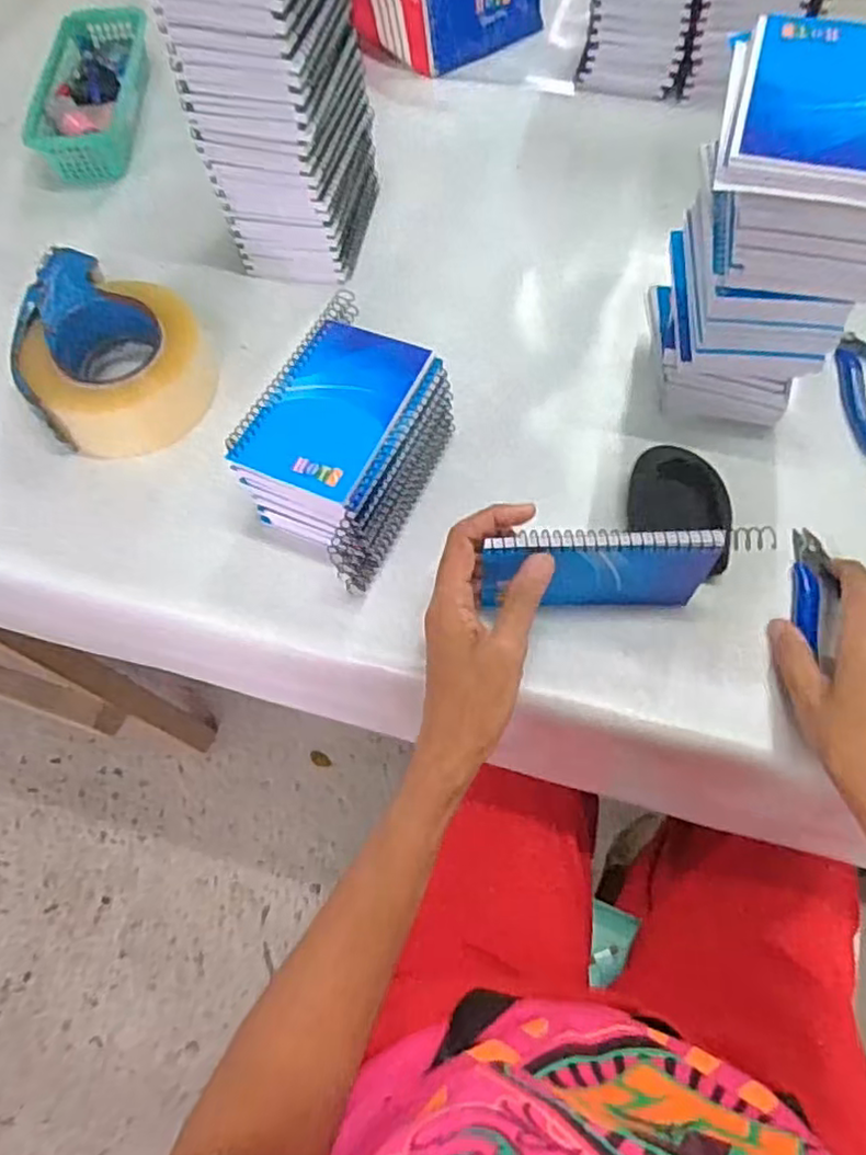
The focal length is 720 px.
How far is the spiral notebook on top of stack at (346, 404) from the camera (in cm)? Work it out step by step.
Opposite edges: (385, 335), (283, 498)
Real size ~ 12.4 cm
Apparent size = sqrt((385 - 283)**2 + (498 - 335)**2) = 192 px
Depth = focal length * real size / apparent size = 720 * 12.4 / 192 = 46.5 cm
